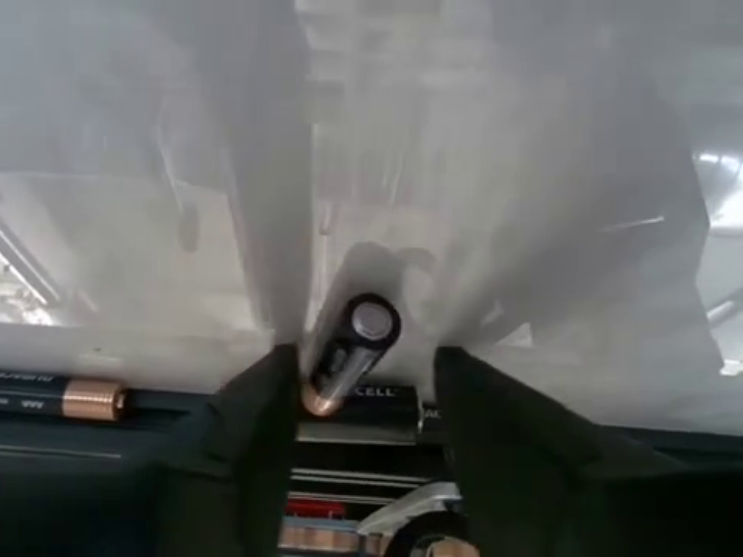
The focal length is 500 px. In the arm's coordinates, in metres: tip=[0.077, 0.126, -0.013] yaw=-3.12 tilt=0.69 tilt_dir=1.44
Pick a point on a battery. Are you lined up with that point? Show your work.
Battery: at (350, 355)
Where the gripper would land if it went straight down: (369, 370)
Offset right in the image ≈ -0.004 m
Offset up in the image ≈ 0.026 m
Image right, in the arm's axes = (cos(yaw), sin(yaw)) = (cos(-3.12), sin(-3.12)) = (-1.000, -0.022)
Image up, in the arm's axes = (-sin(yaw), cos(yaw)) = (0.022, -1.000)
Move = offset right × image right + offset up × image up = -0.004 × (-1.000, -0.022) + 0.026 × (0.022, -1.000) = (0.005, -0.026) m
New position = tip + move = (0.077, 0.126) + (0.005, -0.026) = (0.082, 0.100) m
Length of the move = √(0.005² + (-0.026)²) = 0.026 m
Lined up (within 0.02 m)? 0.026 ≥ 0.02, so no
